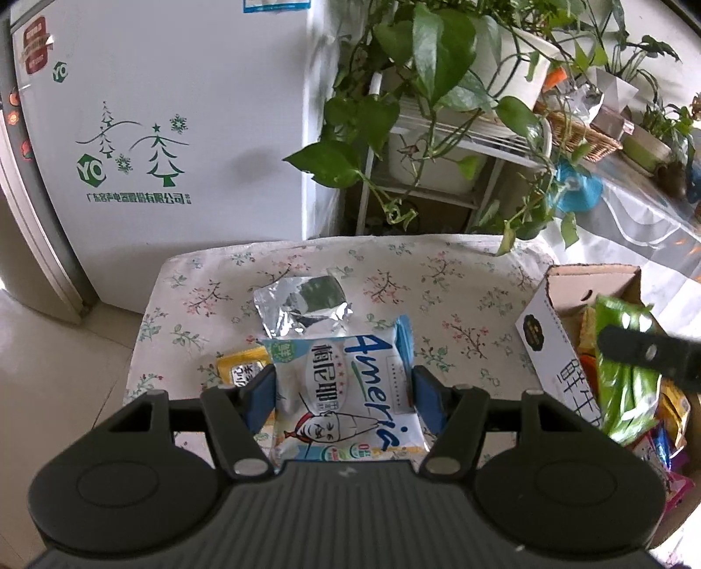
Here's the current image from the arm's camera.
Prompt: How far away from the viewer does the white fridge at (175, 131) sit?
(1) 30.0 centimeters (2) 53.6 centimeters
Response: (1) 30.0 centimeters

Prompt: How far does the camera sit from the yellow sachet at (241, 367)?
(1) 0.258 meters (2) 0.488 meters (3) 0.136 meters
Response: (1) 0.258 meters

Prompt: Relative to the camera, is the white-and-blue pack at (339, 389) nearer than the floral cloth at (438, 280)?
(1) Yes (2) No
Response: (1) Yes

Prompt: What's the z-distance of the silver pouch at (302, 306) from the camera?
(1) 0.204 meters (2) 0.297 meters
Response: (2) 0.297 meters

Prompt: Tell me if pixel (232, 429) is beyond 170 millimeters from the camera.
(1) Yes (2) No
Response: (2) No

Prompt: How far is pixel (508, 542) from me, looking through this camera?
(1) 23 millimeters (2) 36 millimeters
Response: (2) 36 millimeters

